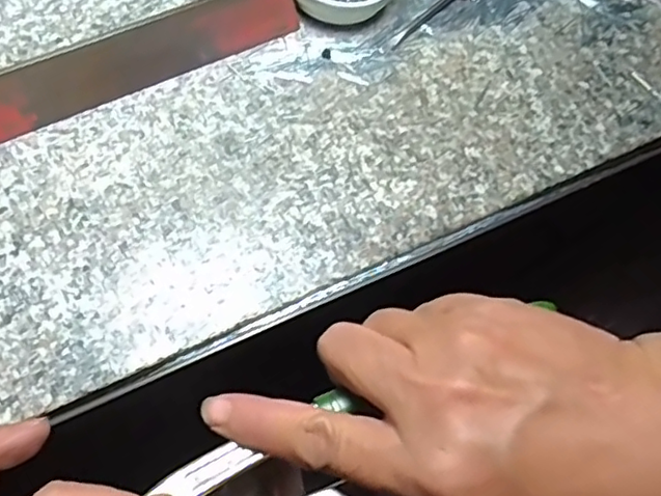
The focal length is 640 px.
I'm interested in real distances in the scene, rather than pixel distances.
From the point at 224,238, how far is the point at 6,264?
11.5 cm

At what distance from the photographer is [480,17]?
1.446ft

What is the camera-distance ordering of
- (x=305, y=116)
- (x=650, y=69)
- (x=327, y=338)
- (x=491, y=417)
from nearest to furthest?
(x=491, y=417) → (x=327, y=338) → (x=305, y=116) → (x=650, y=69)

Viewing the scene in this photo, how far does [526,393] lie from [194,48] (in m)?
0.285

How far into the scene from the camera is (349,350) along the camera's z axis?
223mm

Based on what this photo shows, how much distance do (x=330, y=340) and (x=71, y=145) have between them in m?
0.211

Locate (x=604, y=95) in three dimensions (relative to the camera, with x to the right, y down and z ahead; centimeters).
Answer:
(17.0, -9.7, 43.0)

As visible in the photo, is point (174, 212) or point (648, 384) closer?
point (648, 384)

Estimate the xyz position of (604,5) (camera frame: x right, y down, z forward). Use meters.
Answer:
(0.185, -0.167, 0.464)

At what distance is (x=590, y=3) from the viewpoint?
462 millimetres

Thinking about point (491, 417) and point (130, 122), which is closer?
point (491, 417)

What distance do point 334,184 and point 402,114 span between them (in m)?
0.067

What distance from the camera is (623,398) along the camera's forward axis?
0.210 metres

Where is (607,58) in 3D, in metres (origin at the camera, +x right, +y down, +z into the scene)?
(0.177, -0.125, 0.443)

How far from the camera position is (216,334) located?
32.1 centimetres

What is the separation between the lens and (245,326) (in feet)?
1.074

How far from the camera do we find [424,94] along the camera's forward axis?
40.7 centimetres

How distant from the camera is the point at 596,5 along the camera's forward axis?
46.3cm

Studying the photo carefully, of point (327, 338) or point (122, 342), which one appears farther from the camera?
point (122, 342)

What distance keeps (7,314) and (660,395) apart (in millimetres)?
276

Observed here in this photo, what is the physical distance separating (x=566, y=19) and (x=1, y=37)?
1.218 ft

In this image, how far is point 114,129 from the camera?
359 mm

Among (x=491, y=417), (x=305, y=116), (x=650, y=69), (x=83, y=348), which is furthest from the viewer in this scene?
(x=650, y=69)
